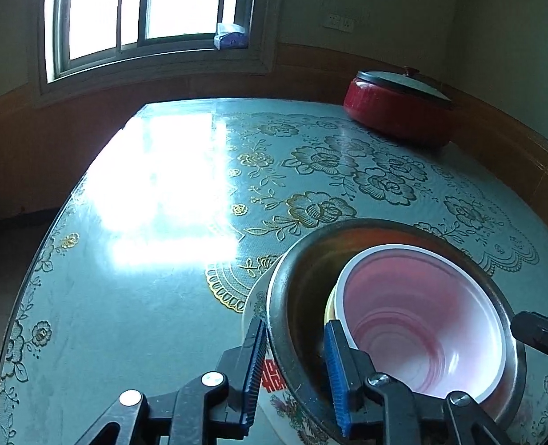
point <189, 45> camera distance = 1.18 m.
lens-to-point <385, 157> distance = 0.56 m.
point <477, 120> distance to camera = 1.20 m.
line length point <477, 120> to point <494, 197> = 1.10 m.
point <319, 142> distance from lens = 0.57 m.
